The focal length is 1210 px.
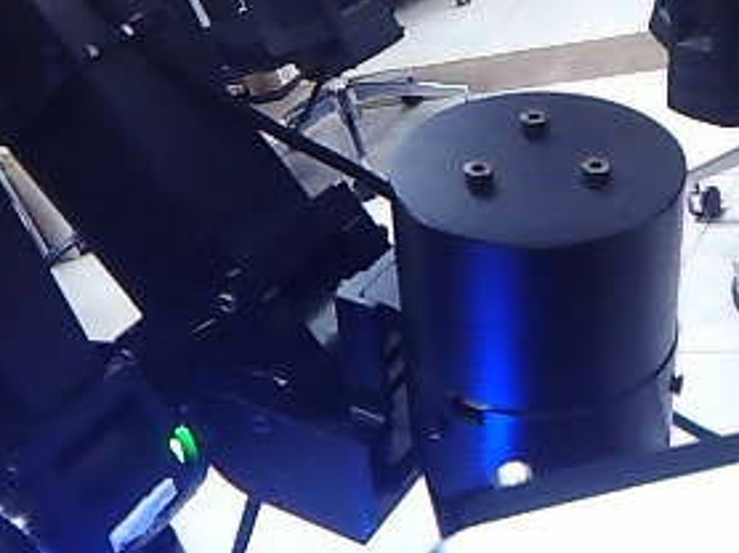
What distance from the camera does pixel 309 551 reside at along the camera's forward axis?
56.3 cm

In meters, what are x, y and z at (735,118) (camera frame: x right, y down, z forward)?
(0.575, -0.250, 1.853)

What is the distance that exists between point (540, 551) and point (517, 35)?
3445mm

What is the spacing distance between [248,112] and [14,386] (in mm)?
137

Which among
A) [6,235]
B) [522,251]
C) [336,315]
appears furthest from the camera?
[6,235]

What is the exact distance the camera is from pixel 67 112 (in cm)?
31.5

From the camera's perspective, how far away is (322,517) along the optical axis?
0.314m

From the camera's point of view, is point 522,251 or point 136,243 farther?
point 136,243

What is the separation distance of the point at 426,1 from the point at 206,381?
3.971m

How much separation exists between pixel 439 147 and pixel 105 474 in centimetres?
23.1

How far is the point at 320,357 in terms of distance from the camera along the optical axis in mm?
307

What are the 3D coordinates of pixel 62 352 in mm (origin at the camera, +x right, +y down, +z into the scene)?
(-102, 25, 421)

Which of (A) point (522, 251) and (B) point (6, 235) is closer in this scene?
(A) point (522, 251)

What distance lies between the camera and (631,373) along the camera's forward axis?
0.783ft

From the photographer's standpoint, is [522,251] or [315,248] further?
[315,248]

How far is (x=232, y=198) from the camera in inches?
12.54

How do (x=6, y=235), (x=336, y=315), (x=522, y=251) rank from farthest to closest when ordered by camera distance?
(x=6, y=235) > (x=336, y=315) > (x=522, y=251)

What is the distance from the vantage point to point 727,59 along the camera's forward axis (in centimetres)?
179.9

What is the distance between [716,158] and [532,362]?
206.4 cm

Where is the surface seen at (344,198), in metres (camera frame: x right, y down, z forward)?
(-0.007, -0.022, 0.337)

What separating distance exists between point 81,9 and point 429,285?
13.3 centimetres

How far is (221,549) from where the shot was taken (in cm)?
59.8

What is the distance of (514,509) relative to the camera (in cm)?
15.2
